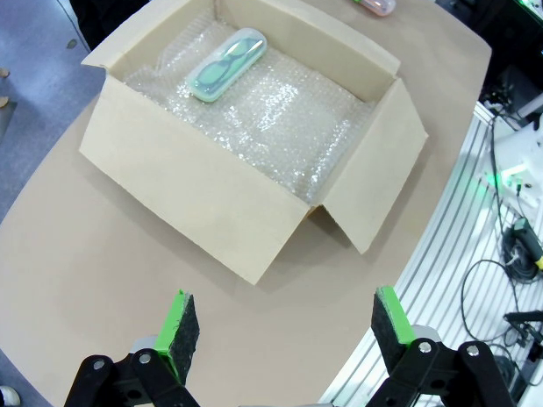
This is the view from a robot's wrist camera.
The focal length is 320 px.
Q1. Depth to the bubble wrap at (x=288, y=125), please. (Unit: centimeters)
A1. roughly 49.9 cm

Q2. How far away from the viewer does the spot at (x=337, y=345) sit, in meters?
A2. roughly 0.430 m

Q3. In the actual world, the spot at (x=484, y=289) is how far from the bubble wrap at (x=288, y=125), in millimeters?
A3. roughly 605 mm

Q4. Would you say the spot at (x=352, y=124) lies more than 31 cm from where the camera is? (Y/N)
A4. Y

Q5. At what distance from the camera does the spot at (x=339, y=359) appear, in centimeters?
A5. roughly 42.5 cm

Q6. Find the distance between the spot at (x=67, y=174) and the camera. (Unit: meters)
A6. roughly 0.448 m

